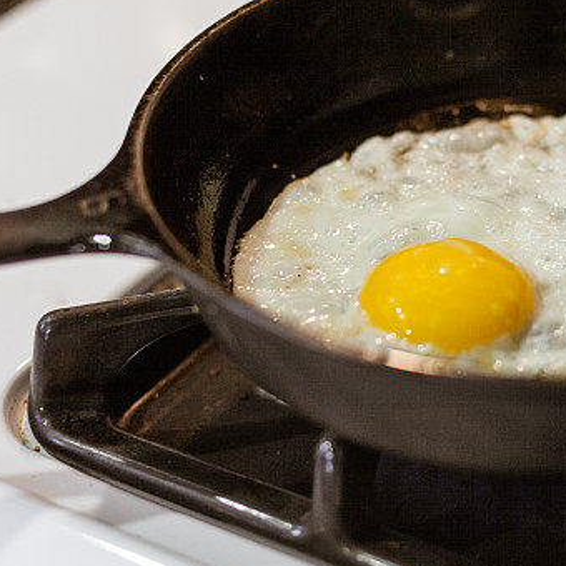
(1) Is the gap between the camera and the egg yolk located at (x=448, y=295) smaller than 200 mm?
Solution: no
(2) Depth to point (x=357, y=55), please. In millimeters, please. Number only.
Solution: 522
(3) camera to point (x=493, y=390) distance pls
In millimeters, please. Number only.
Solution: 372
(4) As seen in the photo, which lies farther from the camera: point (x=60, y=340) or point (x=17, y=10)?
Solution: point (x=17, y=10)
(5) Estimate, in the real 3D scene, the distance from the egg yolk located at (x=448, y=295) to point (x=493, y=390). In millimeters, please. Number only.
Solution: 66
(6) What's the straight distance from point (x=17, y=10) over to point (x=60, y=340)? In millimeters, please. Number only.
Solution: 209
